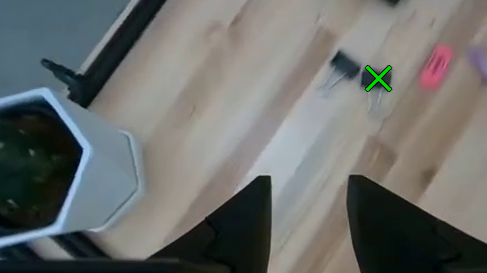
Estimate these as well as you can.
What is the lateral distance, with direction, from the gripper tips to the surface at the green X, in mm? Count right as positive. 105
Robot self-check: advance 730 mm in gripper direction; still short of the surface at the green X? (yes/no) No
